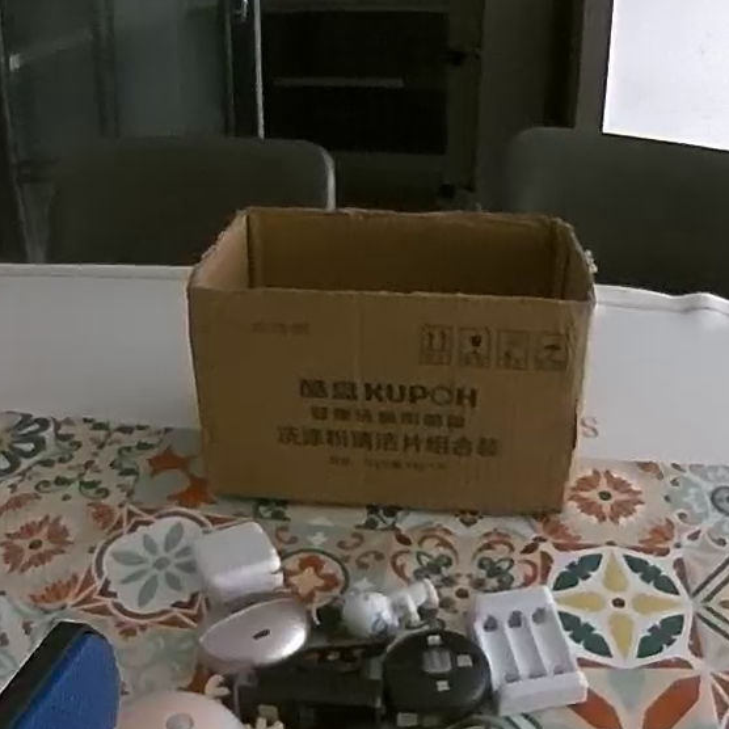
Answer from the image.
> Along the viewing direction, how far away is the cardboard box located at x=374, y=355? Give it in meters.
About 0.447 m
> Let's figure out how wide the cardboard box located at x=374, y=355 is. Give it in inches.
About 8.8 in
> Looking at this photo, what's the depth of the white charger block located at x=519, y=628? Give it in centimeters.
About 43.2 cm
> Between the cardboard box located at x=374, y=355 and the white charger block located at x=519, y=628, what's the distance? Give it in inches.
About 6.7 in
